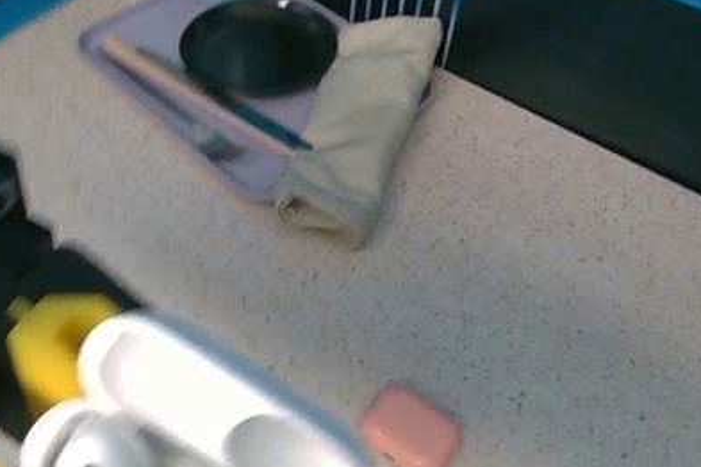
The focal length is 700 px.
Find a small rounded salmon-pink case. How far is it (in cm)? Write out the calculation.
Location: (409, 432)
Opposite edges: (372, 402), (451, 460)
Span in pixels = √((451 - 372)² + (460 - 402)²) = 98 px
Real span ≈ 6.0 cm
Distance from the camera = focal length × real span / span in pixels = 700 × 6.0 / 98 = 42.9 cm
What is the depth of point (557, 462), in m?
0.44
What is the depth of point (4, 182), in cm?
16.4
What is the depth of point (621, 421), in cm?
45.9
